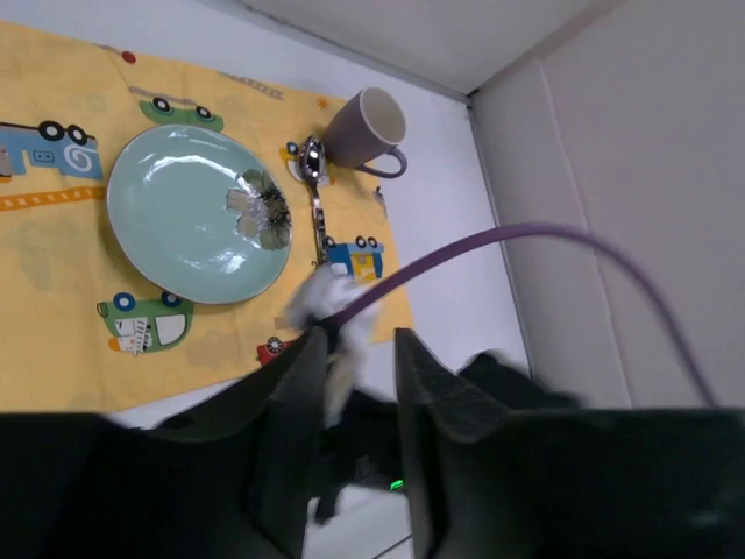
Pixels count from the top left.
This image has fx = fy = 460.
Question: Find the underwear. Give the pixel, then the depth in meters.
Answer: No underwear in view, so I can't say.

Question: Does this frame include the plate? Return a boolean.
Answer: true

